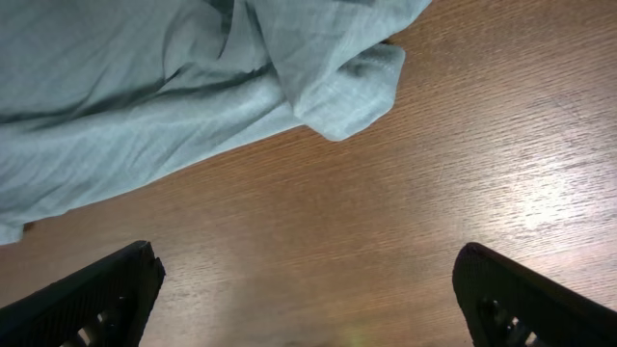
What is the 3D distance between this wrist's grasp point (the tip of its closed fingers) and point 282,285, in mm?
204

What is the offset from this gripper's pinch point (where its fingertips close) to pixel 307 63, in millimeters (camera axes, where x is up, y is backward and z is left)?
(94, -73, -1)

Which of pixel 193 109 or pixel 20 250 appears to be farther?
pixel 20 250

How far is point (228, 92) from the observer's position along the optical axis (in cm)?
21.5

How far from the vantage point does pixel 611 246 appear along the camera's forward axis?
229 mm

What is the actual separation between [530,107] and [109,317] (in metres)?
0.246

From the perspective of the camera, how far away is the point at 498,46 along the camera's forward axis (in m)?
0.194

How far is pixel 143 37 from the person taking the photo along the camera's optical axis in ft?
0.731

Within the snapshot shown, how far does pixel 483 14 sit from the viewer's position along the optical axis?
7.43 inches

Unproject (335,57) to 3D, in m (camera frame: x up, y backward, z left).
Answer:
(0.060, -0.164, -0.016)

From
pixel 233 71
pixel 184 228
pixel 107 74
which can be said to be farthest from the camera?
pixel 184 228

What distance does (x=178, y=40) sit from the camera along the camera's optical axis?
0.719ft

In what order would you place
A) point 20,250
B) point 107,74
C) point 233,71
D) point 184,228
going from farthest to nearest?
point 20,250 > point 184,228 > point 107,74 > point 233,71

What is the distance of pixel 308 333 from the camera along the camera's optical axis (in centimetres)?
30.3

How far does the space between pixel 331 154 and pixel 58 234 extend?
282 mm

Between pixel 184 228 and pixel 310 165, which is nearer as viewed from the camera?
pixel 310 165

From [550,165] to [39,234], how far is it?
1.477 ft

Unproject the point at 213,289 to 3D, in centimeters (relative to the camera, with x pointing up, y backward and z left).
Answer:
(-11.3, -30.0, 8.9)

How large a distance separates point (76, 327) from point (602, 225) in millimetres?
307

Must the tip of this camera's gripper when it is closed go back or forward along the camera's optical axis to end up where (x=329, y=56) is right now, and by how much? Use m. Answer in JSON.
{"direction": "forward", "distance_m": 0.069}

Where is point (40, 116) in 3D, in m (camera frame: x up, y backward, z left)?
(0.047, -0.257, 0.220)

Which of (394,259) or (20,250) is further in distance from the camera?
(20,250)

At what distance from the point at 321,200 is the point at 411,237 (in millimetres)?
78

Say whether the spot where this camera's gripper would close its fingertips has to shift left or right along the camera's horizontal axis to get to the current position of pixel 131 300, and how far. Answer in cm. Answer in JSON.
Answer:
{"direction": "left", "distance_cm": 4.7}

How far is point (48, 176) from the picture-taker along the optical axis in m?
0.278

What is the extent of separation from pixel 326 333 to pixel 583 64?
290mm

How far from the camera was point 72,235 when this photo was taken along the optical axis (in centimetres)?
30.2
